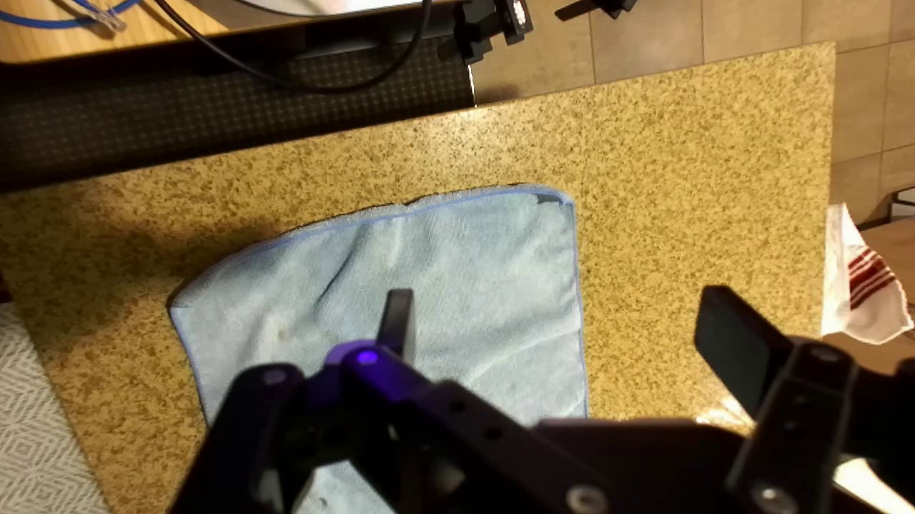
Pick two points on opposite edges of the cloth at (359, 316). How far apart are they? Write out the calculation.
Physical size ~ 39.8 cm
Edge pixels: (176, 330), (580, 300)
Size in the image = sqrt((580 - 176)**2 + (330 - 300)**2) = 405 px
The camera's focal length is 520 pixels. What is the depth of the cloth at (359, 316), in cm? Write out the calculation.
Distance = focal length * physical size / size in the image = 520 * 39.8 / 405 = 51.1 cm
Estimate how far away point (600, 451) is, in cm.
9.0
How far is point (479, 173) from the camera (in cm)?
51.2
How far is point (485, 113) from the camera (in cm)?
49.8
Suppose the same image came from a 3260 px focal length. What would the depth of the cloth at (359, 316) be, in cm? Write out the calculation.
Distance = focal length * physical size / size in the image = 3260 * 39.8 / 405 = 320.4 cm
